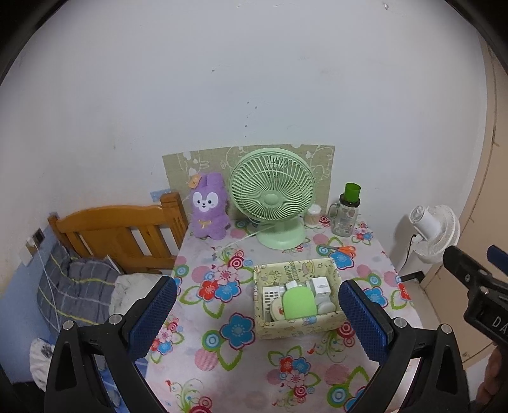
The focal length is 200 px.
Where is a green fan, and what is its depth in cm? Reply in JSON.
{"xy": [272, 184], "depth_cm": 43.6}
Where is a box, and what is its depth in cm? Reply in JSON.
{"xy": [267, 274], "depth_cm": 46.1}
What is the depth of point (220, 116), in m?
0.533
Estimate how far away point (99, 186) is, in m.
0.634
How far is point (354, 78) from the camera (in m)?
0.447
